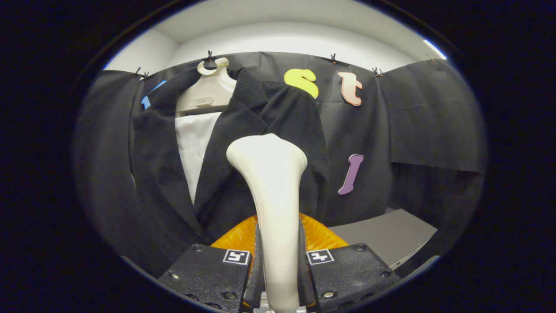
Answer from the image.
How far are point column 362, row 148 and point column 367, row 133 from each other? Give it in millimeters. I get 123 millimeters.
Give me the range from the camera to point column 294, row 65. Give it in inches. Close to 26.1 inches.
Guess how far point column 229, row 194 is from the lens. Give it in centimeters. I'd say 18.1 centimeters.
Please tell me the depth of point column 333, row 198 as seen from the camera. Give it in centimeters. Close to 81.6 centimeters.
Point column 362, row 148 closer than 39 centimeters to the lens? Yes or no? No
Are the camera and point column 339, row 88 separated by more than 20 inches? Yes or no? Yes
